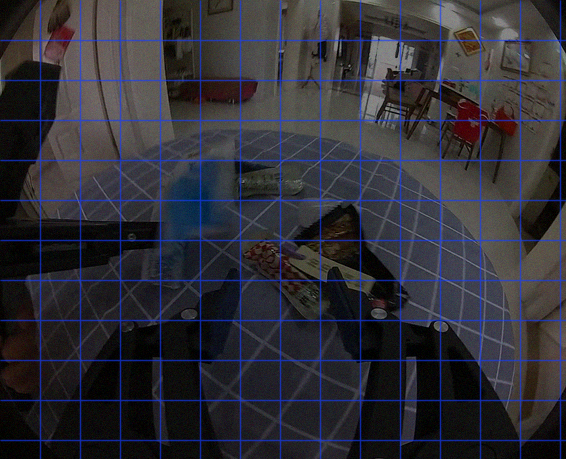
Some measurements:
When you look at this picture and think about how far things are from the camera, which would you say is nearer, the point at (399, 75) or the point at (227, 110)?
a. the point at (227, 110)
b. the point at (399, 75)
a
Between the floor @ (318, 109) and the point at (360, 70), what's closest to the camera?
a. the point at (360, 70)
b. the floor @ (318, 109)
b
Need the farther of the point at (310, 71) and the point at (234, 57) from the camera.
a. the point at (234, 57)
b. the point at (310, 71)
b
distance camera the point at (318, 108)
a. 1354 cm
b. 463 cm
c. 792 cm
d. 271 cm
d
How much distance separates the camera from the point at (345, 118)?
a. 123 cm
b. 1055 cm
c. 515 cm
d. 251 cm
d
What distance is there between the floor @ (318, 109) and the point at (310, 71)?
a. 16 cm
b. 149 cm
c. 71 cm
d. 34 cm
b
